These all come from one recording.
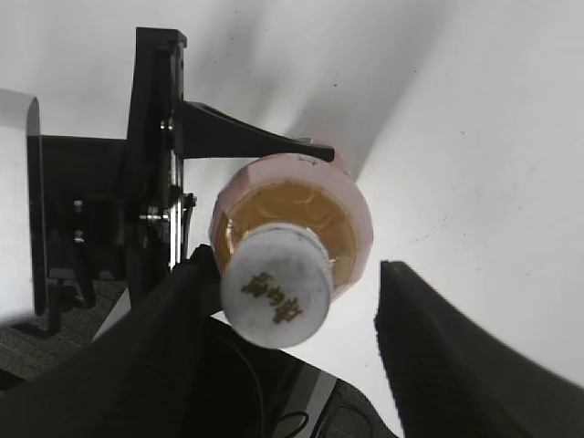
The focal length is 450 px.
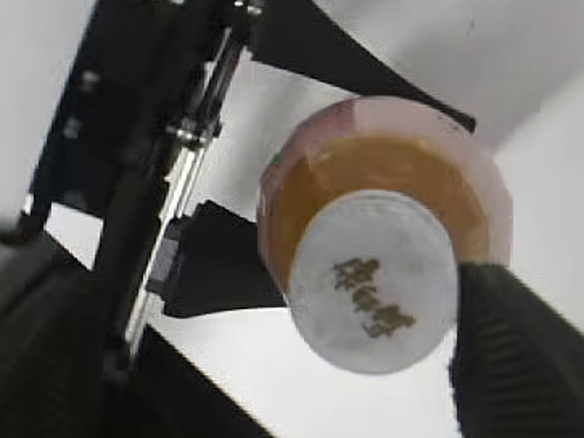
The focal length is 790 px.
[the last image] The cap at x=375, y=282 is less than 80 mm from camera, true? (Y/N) N
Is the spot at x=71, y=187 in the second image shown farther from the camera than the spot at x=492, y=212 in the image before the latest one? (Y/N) N
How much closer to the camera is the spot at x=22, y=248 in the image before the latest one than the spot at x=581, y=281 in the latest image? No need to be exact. 220 mm
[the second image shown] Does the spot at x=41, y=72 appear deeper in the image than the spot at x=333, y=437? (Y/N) N
